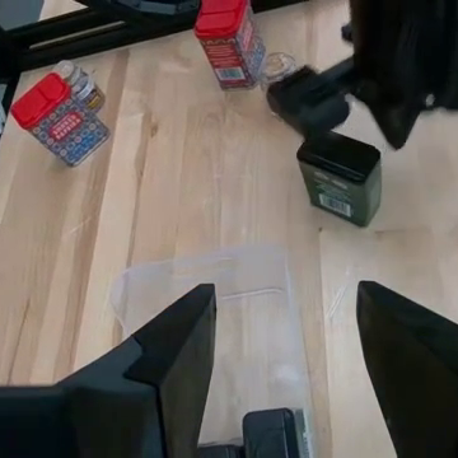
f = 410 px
Question: side-to-side offset of the dark green tin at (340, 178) from fingertips
In cm, please. Count right as positive.
Answer: 6

Question: I need the approach-axis distance from the fingertips to the dark green tin. In cm, please.
Answer: 20

